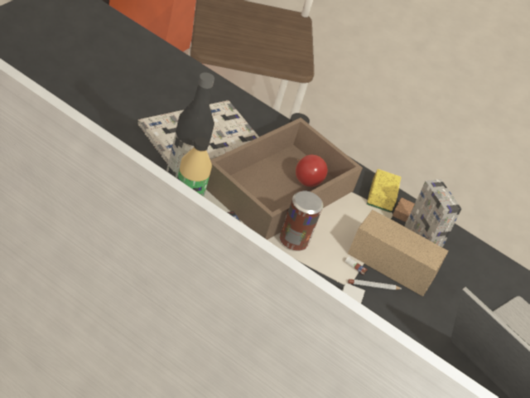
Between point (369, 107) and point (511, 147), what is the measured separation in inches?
24.75

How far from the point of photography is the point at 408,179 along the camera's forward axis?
3946mm

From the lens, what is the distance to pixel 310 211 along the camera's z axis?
2.064m

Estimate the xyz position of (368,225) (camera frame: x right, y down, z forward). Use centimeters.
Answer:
(22.1, 5.7, 213.1)

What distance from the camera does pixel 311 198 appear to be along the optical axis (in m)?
2.092

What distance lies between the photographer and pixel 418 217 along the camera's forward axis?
7.151ft

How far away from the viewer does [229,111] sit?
2.422 m

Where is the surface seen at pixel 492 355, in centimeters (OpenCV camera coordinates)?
(44.0, 30.2, 194.2)

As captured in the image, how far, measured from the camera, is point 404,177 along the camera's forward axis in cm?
395.1

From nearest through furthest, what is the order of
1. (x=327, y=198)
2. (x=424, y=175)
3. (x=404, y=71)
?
(x=327, y=198) → (x=424, y=175) → (x=404, y=71)

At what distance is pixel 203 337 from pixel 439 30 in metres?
3.429

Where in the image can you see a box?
[397, 252]

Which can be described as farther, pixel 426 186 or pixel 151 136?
pixel 151 136

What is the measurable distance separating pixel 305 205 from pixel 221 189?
0.211m

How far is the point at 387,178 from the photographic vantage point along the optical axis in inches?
91.69

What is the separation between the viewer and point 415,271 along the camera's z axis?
2.108m

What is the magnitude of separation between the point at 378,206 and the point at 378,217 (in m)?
0.150

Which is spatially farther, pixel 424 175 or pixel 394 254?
pixel 424 175
